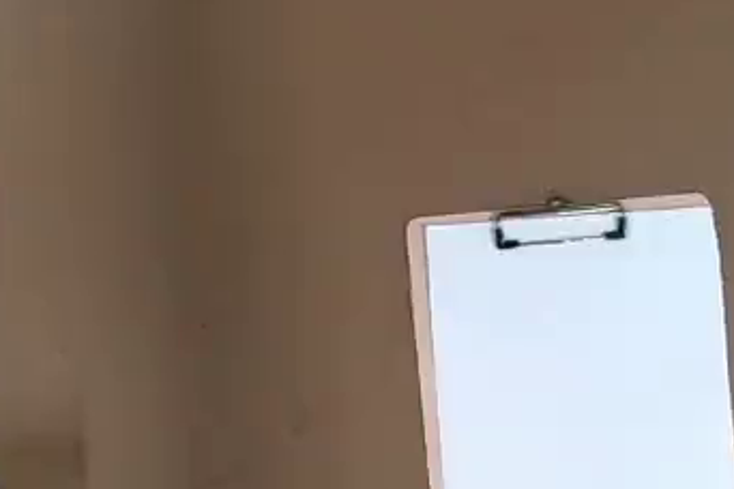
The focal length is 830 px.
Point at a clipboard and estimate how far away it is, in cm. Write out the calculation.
Pixel: (571, 320)
Endpoints: (426, 432), (731, 402)
Span in the image = sqrt((731 - 426)^2 + (432 - 402)^2) = 306 px
Actual span ≈ 22.2 cm
Distance from the camera = focal length * actual span / span in the image = 830 * 22.2 / 306 = 60.2 cm
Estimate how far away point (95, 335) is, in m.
0.61
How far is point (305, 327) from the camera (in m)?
0.61
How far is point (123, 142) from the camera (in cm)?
62.1
